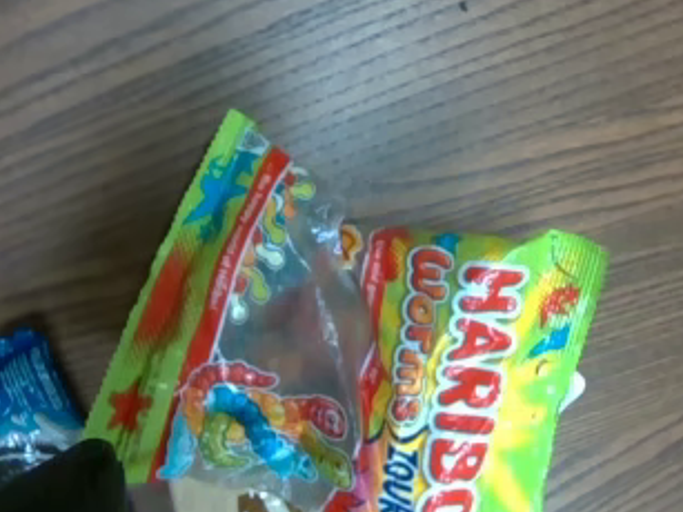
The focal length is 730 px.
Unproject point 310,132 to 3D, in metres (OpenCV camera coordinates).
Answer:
(-0.013, -0.055, 0.326)

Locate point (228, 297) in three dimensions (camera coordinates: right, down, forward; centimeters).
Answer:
(-4.0, 1.5, 27.4)

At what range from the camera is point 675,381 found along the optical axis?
36.6 cm

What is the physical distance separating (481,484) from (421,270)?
0.087 m

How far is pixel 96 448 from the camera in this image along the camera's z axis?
0.098m

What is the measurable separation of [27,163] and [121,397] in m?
0.110

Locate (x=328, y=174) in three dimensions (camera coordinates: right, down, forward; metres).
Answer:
(-0.005, -0.036, 0.328)

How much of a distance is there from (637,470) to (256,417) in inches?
8.53

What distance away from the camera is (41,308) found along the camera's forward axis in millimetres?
328

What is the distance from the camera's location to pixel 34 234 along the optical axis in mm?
323

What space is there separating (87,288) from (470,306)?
0.166 meters

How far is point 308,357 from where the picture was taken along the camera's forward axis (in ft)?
0.906

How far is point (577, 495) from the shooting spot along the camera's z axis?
0.372 m

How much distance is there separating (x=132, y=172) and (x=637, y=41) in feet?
0.790

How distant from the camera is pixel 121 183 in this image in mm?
322

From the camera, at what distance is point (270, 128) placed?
324 mm

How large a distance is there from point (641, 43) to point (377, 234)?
17.1 cm

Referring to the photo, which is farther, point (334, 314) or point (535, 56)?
point (535, 56)

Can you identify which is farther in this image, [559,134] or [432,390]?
[559,134]

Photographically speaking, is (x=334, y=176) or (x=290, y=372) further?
(x=334, y=176)

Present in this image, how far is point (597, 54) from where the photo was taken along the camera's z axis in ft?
1.086
